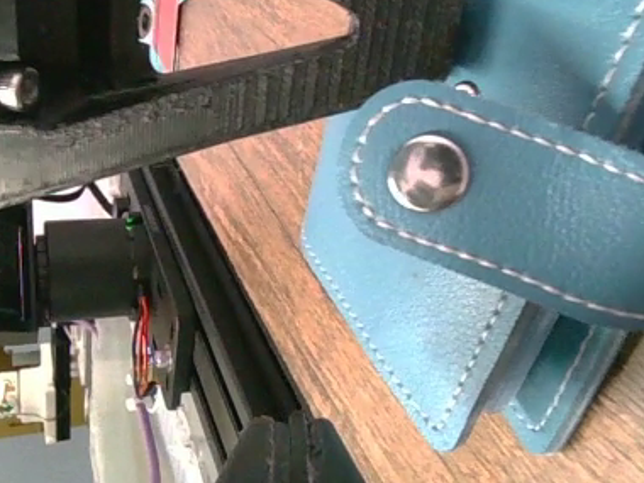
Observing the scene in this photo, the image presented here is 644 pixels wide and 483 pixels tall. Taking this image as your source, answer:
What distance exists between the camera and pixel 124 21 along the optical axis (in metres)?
0.117

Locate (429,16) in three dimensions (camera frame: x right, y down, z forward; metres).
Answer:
(0.015, -0.032, 0.093)

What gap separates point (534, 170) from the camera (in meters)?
0.079

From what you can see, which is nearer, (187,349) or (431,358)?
(431,358)

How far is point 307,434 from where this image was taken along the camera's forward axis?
0.087m

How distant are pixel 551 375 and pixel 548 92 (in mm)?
47

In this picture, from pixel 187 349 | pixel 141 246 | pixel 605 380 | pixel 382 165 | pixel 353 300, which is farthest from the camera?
pixel 141 246

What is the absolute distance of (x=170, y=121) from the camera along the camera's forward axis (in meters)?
0.097

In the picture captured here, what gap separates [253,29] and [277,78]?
0.156 meters

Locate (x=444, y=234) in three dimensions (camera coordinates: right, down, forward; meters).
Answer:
(0.015, -0.001, 0.084)

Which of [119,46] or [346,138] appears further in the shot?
[119,46]

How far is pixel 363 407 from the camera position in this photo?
180 mm

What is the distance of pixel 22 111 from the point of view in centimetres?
9.4

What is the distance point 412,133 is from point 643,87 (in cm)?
2.7

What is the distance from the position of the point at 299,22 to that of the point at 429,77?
0.385 feet

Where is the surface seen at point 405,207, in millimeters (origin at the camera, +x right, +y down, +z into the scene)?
(11, -4, 85)

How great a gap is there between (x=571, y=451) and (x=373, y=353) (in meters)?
0.038

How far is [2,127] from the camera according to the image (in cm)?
9.3

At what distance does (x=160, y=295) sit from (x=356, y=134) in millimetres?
297

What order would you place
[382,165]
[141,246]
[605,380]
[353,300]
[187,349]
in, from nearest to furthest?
[382,165] → [605,380] → [353,300] → [187,349] → [141,246]

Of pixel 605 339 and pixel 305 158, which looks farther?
pixel 305 158

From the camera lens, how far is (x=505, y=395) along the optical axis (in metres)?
0.114

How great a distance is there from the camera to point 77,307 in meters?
0.384
